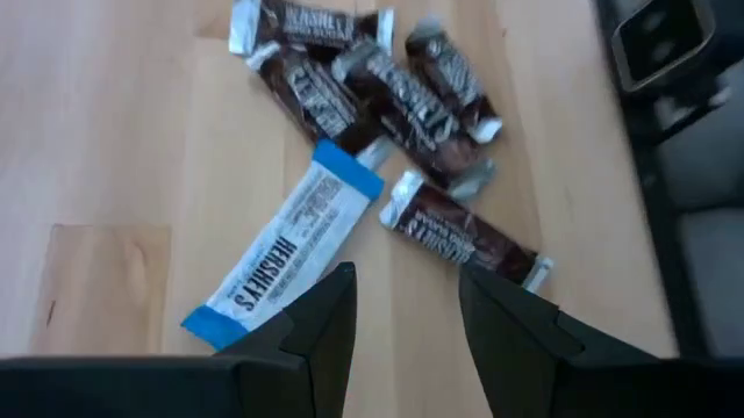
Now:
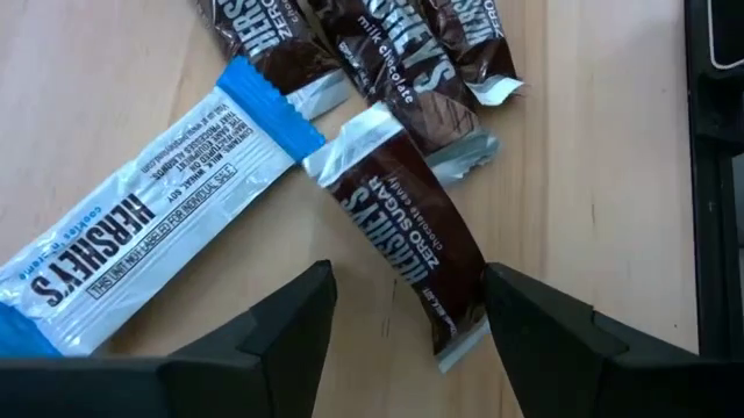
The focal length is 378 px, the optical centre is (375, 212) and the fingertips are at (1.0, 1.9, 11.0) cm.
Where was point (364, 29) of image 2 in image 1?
[397, 108]
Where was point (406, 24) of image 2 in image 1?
[423, 101]
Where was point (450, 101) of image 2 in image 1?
[459, 144]
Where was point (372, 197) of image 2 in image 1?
[420, 224]
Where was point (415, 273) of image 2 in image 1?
[461, 254]
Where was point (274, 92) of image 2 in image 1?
[349, 158]
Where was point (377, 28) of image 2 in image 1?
[405, 106]
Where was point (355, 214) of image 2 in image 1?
[413, 235]
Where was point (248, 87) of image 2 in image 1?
[333, 158]
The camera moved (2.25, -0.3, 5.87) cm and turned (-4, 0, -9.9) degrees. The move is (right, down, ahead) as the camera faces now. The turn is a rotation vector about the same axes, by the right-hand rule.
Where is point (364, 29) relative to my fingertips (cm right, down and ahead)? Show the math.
Match in image 1: (397, 108)
Lens distortion: small
With the camera's turn undone = (397, 108) rotated by (4, 0, 9.9) degrees = (418, 85)
Shift in y = 85 - 29 = 56 px
Pixels from centre = 85 - 212 = -127 px
Depth = (focal length * move down - pixels from centre * move ahead) / shift = (378 * (-0.3) - (-127) * 5.87) / 56 = (-113.4 - (-745.49)) / 56 = 632.09 / 56 = 11.3 cm
Right of the camera = (x - centre x) * depth / focal length = (364 - 375) * 11.3 / 378 = -0.3 cm
Down from the camera = (y - centre y) * depth / focal length = (29 - 212) * 11.3 / 378 = -5.5 cm
Offset = (right, down, depth) - fingertips = (-0.3, -5.5, 11.3) - (1.0, 1.9, 11.0) = (-1.3, -7.4, 0.3) cm
Between the fingers? no
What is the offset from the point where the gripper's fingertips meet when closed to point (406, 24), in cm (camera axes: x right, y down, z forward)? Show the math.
Match in image 1: (423, 101)
Lens distortion: small
With the camera's turn undone = (423, 101) rotated by (4, 0, 9.9) degrees = (445, 82)
Shift in y = 82 - 24 = 58 px
Pixels from centre = 82 - 212 = -130 px
Depth = (focal length * move down - pixels from centre * move ahead) / shift = (378 * (-0.3) - (-130) * 5.87) / 58 = (-113.4 - (-763.1)) / 58 = 649.7 / 58 = 11.2 cm
Right of the camera = (x - centre x) * depth / focal length = (406 - 375) * 11.2 / 378 = 0.9 cm
Down from the camera = (y - centre y) * depth / focal length = (24 - 212) * 11.2 / 378 = -5.6 cm
Offset = (right, down, depth) - fingertips = (0.9, -5.6, 11.2) - (1.0, 1.9, 11.0) = (-0.1, -7.5, 0.2) cm
Between the fingers? no
